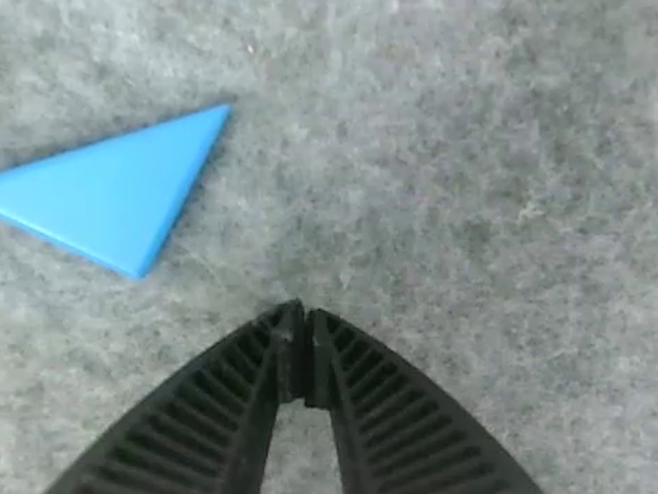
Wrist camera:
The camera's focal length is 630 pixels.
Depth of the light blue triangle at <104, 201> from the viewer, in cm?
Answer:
around 10.6 centimeters
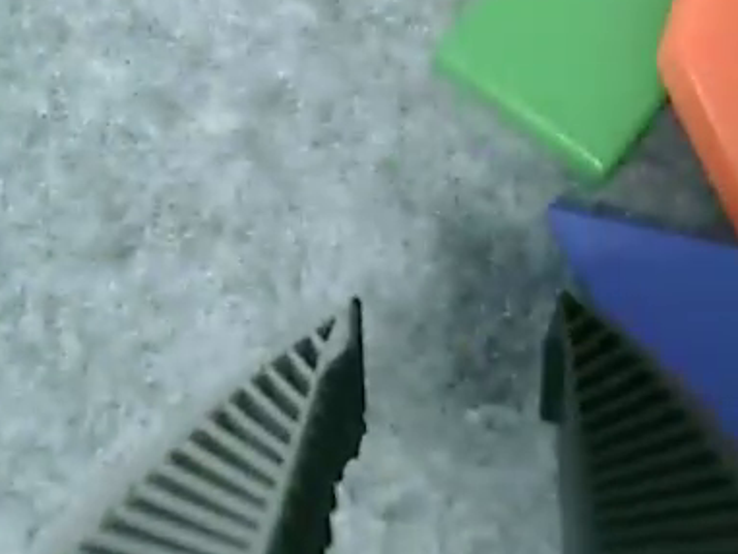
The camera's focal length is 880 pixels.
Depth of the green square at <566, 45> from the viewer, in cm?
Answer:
around 12.9 centimeters
